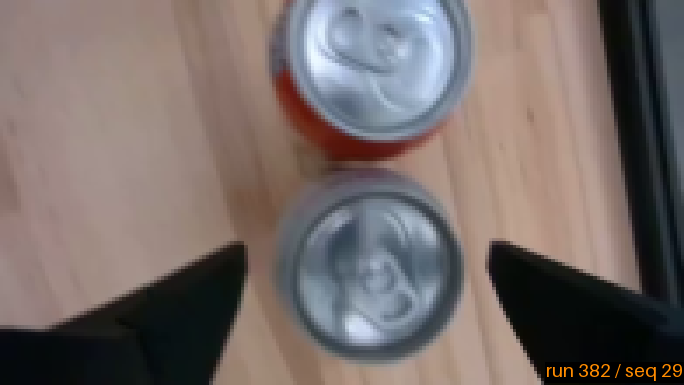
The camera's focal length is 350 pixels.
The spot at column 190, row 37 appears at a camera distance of 20.2 centimetres.
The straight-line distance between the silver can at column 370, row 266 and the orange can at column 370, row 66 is 5.8 centimetres.
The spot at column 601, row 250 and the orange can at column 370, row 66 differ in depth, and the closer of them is the orange can at column 370, row 66.
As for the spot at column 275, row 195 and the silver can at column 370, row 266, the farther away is the spot at column 275, row 195.
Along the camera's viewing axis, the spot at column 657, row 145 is 23.7 centimetres out.
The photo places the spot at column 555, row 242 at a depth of 24.8 centimetres.
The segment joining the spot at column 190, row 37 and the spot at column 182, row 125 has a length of 5.1 centimetres.
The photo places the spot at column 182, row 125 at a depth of 20.5 centimetres.
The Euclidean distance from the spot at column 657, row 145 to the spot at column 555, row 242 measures 9.4 centimetres.
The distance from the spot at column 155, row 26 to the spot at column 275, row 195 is 12.0 centimetres.
